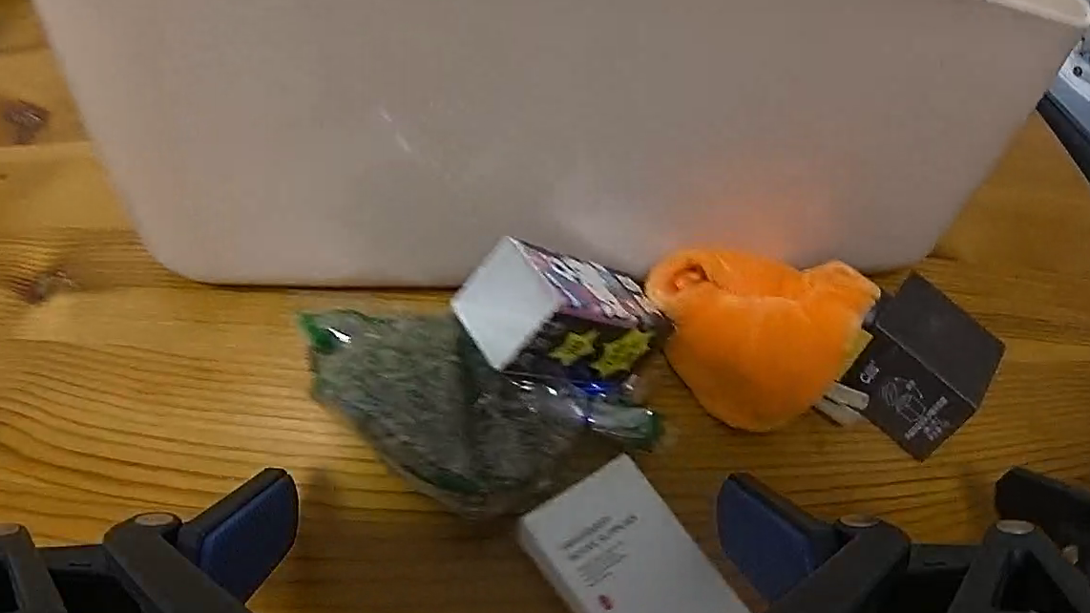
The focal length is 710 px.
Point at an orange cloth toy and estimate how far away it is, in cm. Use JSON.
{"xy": [765, 334], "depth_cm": 17.9}
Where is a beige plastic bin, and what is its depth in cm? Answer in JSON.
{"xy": [437, 10], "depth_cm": 12.6}
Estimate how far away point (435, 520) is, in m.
0.171
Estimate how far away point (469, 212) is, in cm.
17.6
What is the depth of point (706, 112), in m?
0.152
